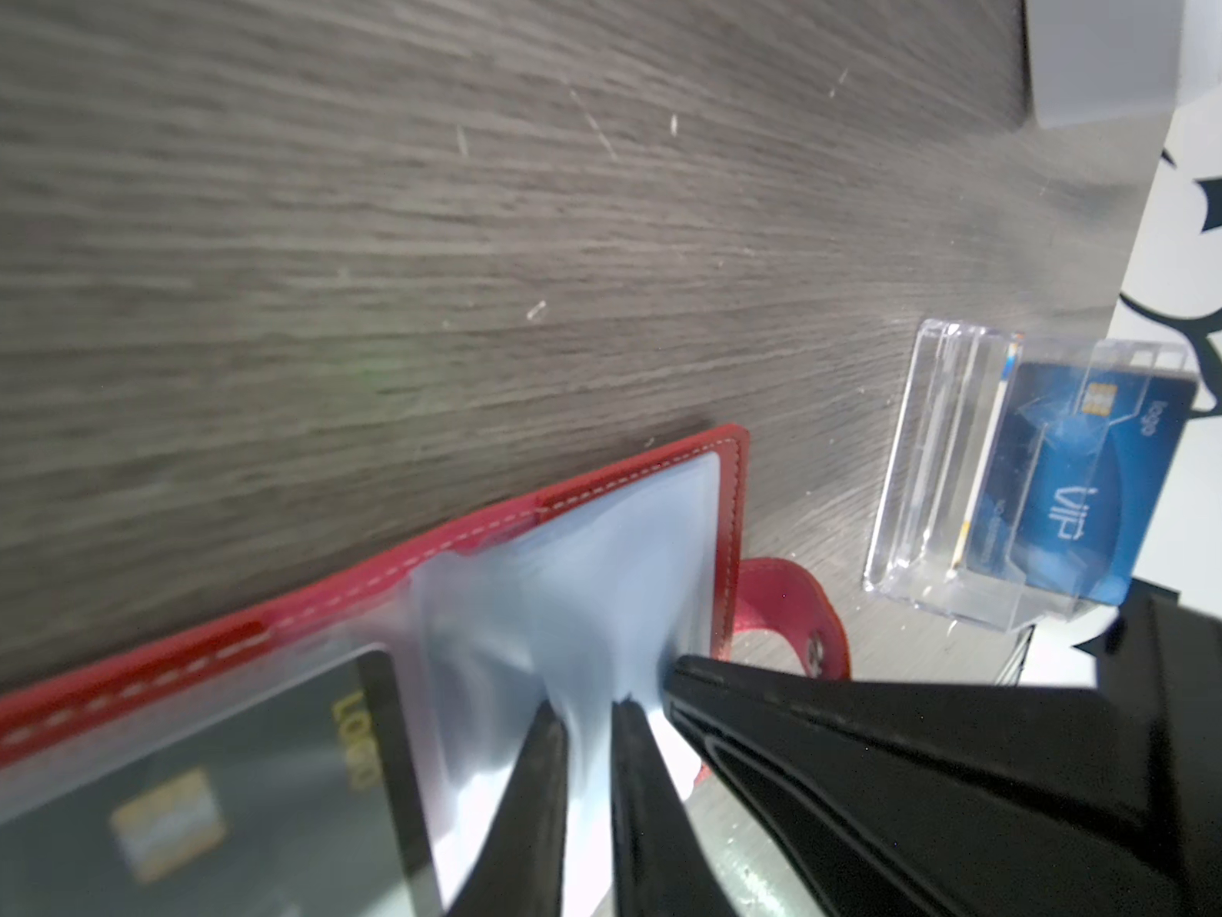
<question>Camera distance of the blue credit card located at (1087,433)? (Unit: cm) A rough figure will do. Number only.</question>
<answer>19</answer>
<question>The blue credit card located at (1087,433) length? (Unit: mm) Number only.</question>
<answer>81</answer>
